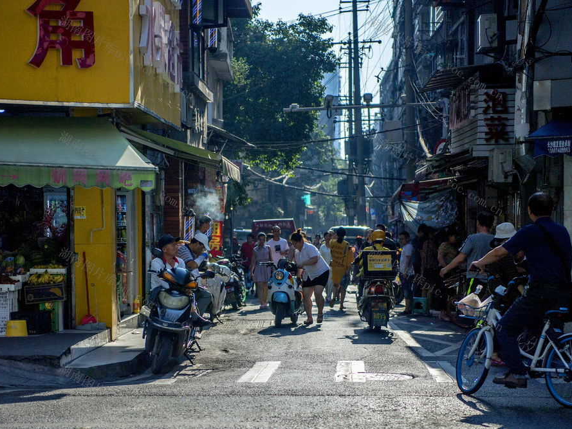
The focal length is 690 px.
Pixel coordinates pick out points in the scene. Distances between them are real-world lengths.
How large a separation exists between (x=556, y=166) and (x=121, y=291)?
25.9 feet

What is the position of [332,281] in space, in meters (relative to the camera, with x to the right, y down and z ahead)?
(1.17, 1.67, 17.25)

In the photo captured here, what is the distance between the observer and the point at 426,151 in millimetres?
27796

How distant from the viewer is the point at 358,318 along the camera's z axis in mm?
14655

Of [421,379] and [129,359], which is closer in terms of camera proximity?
[421,379]

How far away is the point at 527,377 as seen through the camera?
6346 mm

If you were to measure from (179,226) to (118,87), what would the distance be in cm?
697

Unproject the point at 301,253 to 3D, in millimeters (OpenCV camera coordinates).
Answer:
(299, 759, 13388)

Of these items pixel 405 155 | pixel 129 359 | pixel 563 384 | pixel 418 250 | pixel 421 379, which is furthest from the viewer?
pixel 405 155

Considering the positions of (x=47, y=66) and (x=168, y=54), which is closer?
(x=47, y=66)

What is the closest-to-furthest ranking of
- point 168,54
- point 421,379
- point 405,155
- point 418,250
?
point 421,379
point 168,54
point 418,250
point 405,155

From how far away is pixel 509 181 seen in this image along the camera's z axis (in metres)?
13.9

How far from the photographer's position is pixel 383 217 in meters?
65.6

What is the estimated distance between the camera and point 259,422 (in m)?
5.69

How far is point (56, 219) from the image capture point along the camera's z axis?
1128 cm

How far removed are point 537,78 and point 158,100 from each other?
6.78 m

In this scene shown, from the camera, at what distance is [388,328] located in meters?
12.8

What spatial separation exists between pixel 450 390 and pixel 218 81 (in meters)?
22.0

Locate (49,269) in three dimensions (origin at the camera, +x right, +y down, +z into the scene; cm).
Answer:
(-359, 83, 1053)

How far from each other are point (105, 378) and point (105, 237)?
2.76 meters

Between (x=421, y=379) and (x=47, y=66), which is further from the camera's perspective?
(x=47, y=66)

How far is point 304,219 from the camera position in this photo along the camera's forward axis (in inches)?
3102

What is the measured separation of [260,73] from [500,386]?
28.9 meters
